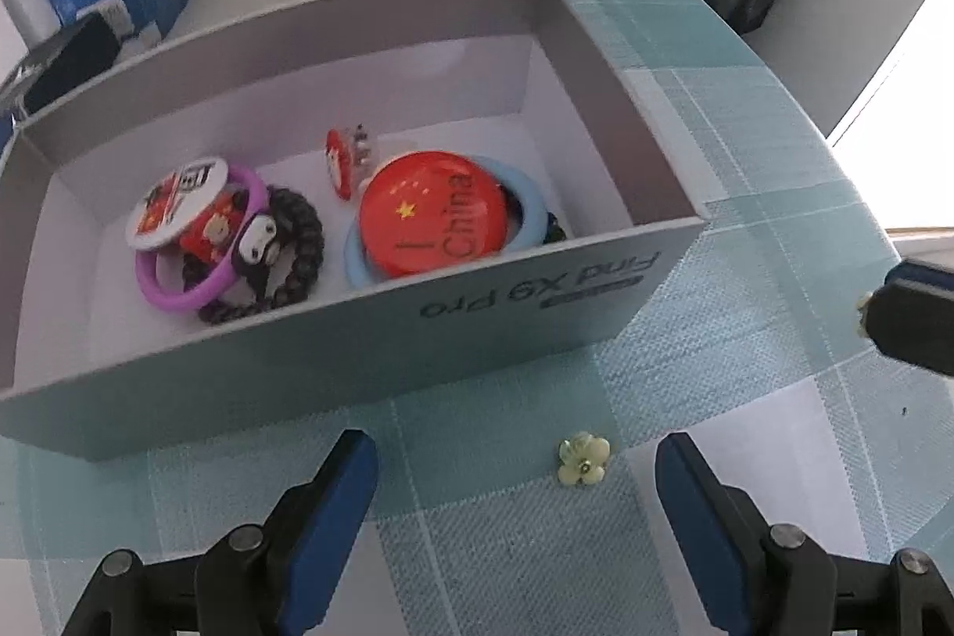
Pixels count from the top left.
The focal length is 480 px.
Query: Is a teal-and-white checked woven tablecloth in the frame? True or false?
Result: true
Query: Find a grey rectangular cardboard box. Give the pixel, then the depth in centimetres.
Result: x=359, y=360, 9.5 centimetres
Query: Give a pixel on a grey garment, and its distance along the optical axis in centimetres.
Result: not found
